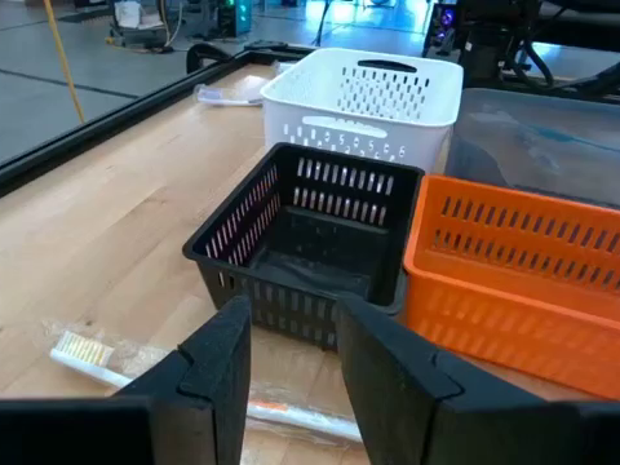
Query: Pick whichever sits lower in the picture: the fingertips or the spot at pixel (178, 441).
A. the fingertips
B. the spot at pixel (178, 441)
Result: B
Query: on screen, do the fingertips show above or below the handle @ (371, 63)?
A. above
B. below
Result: B
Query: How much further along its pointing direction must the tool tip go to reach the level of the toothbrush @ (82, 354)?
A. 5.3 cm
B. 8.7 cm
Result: B
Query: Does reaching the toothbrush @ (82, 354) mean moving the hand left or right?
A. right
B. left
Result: B
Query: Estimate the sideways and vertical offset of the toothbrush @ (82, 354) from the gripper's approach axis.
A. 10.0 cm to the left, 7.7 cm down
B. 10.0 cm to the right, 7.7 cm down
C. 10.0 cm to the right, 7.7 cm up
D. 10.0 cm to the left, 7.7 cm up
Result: A
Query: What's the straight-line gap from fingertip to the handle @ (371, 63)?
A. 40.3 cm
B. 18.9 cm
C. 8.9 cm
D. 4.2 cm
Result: A
